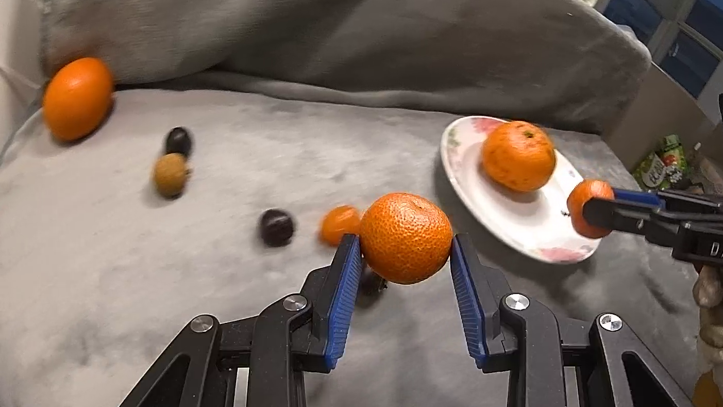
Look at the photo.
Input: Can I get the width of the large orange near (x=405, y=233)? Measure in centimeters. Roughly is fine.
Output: Best guess: 3 cm.
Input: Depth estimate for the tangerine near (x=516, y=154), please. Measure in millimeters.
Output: Roughly 263 mm from the viewpoint.
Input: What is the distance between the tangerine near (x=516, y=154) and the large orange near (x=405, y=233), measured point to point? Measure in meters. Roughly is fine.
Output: ~0.18 m
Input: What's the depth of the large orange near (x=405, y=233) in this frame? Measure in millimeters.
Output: Looks like 109 mm.
